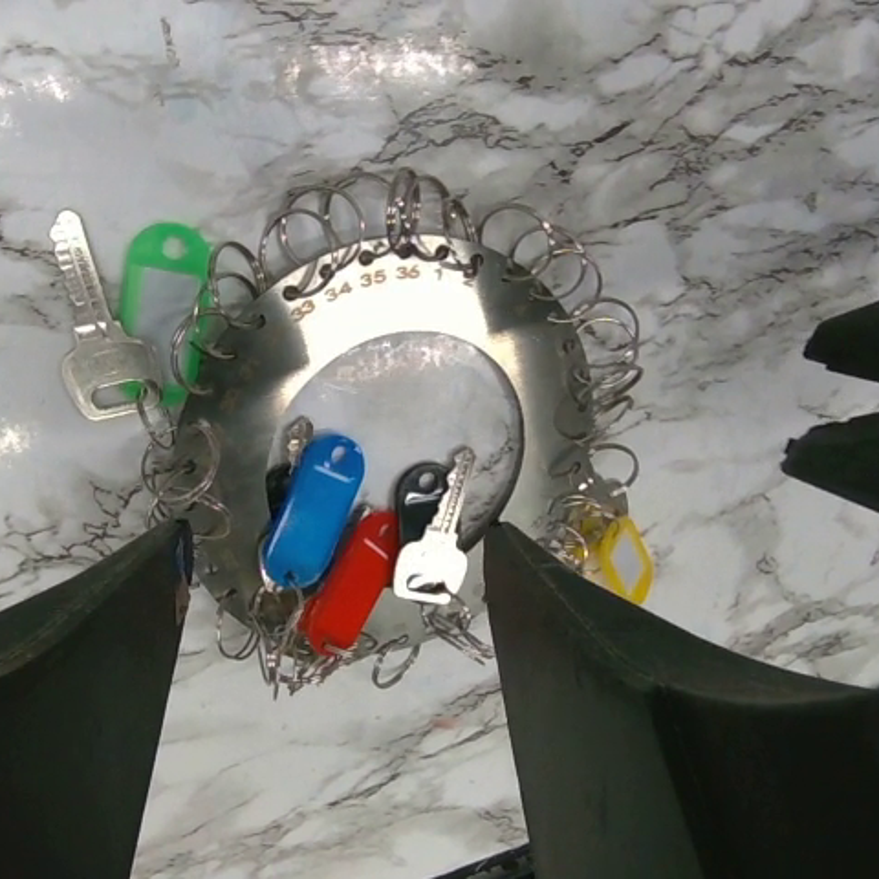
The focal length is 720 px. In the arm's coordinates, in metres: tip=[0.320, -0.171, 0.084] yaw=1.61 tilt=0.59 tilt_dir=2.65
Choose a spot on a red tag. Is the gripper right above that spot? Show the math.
Red tag: at (337, 612)
Where the gripper would land: (269, 433)
Offset right in the image ≈ 0.015 m
Offset up in the image ≈ -0.057 m
Image right, in the arm's axes = (cos(yaw), sin(yaw)) = (cos(1.61), sin(1.61)) = (-0.039, 0.999)
Image up, in the arm's axes = (-sin(yaw), cos(yaw)) = (-0.999, -0.039)
Move = offset right × image right + offset up × image up = 0.015 × (-0.039, 0.999) + (-0.057) × (-0.999, -0.039) = (0.056, 0.017) m
New position = tip + move = (0.320, -0.171) + (0.056, 0.017) = (0.376, -0.154) m
Distance to move = √(0.056² + 0.017²) = 0.059 m
Lined up (within 0.02 m)? 0.059 ≥ 0.02, so no
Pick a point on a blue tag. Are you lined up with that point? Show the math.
Blue tag: at (326, 480)
Where the gripper would land: (269, 433)
Offset right in the image ≈ 0.015 m
Offset up in the image ≈ -0.017 m
Image right, in the arm's axes = (cos(yaw), sin(yaw)) = (cos(1.61), sin(1.61)) = (-0.039, 0.999)
Image up, in the arm's axes = (-sin(yaw), cos(yaw)) = (-0.999, -0.039)
Move = offset right × image right + offset up × image up = 0.015 × (-0.039, 0.999) + (-0.017) × (-0.999, -0.039) = (0.016, 0.016) m
New position = tip + move = (0.320, -0.171) + (0.016, 0.016) = (0.336, -0.155) m
Distance to move = √(0.016² + 0.016²) = 0.023 m
Lined up (within 0.02 m)? 0.023 ≥ 0.02, so no
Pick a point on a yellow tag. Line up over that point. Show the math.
Yellow tag: at (623, 557)
Where the gripper would land: (269, 433)
Offset right in the image ≈ 0.135 m
Offset up in the image ≈ -0.069 m
Image right, in the arm's axes = (cos(yaw), sin(yaw)) = (cos(1.61), sin(1.61)) = (-0.039, 0.999)
Image up, in the arm's axes = (-sin(yaw), cos(yaw)) = (-0.999, -0.039)
Move = offset right × image right + offset up × image up = 0.135 × (-0.039, 0.999) + (-0.069) × (-0.999, -0.039) = (0.064, 0.138) m
New position = tip + move = (0.320, -0.171) + (0.064, 0.138) = (0.384, -0.033) m
Distance to move = √(0.064² + 0.138²) = 0.152 m
Lined up already (within 0.02 m)? 0.152 ≥ 0.02, so no
